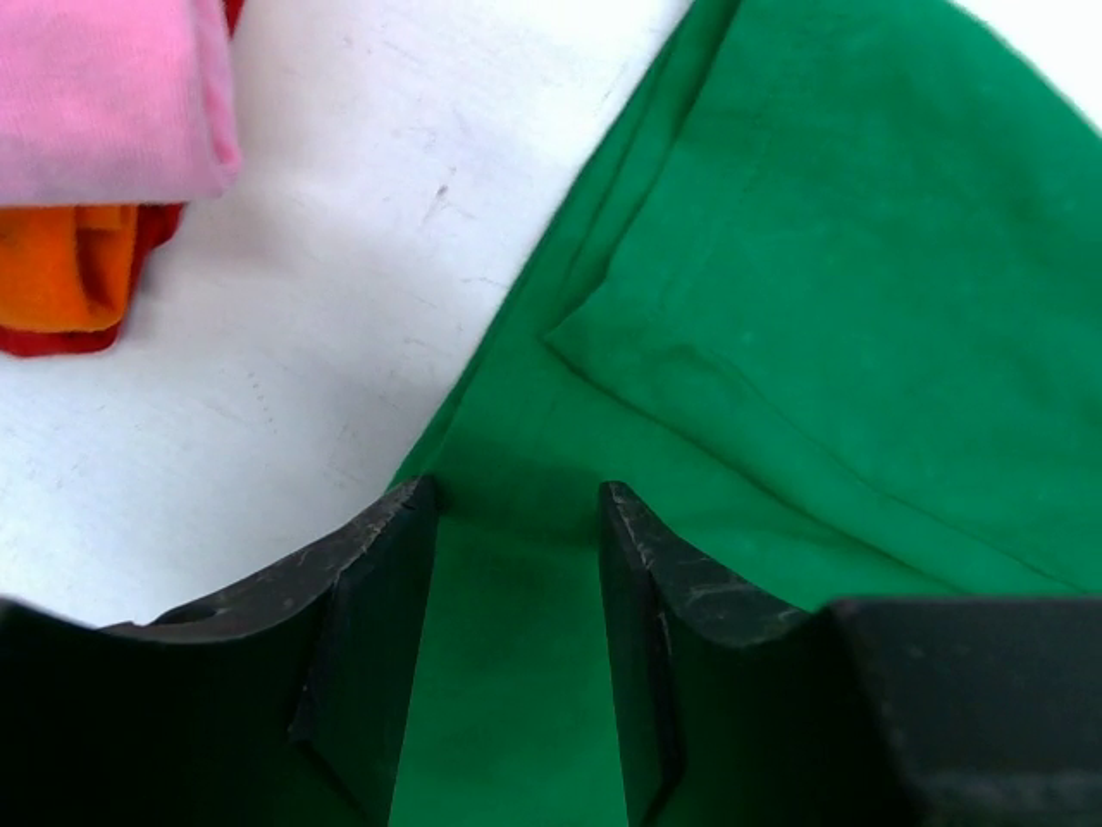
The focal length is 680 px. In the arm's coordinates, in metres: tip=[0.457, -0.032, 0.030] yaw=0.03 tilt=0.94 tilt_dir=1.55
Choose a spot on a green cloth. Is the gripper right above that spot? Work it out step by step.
Green cloth: pixel (801, 314)
Where the gripper would land: (512, 493)
Gap right in the picture ≈ 0.071 m
Gap up in the picture ≈ 0.044 m
Picture right, in the arm's axes = (cos(yaw), sin(yaw)) = (cos(0.03), sin(0.03)) = (1.000, 0.030)
Picture up, in the arm's axes = (-sin(yaw), cos(yaw)) = (-0.030, 1.000)
Move = gap right × picture right + gap up × picture up = 0.071 × (1.000, 0.030) + 0.044 × (-0.030, 1.000) = (0.070, 0.046) m
New position = tip + move = (0.457, -0.032) + (0.070, 0.046) = (0.527, 0.014) m
Distance to move = √(0.070² + 0.046²) = 0.084 m
Lined up (within 0.02 m)? 0.084 ≥ 0.02, so no
